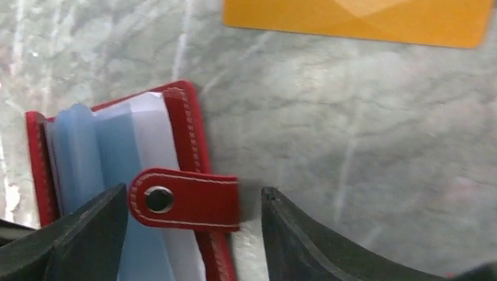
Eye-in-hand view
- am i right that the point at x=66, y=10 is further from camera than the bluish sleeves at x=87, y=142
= Yes.
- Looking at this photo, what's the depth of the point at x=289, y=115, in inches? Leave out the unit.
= 5.8
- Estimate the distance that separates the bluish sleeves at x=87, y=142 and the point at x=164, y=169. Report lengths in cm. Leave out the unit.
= 3.6
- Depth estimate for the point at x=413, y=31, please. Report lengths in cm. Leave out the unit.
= 12.8
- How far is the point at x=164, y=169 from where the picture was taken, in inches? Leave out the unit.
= 5.3
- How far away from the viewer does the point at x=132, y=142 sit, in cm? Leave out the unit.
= 14.8
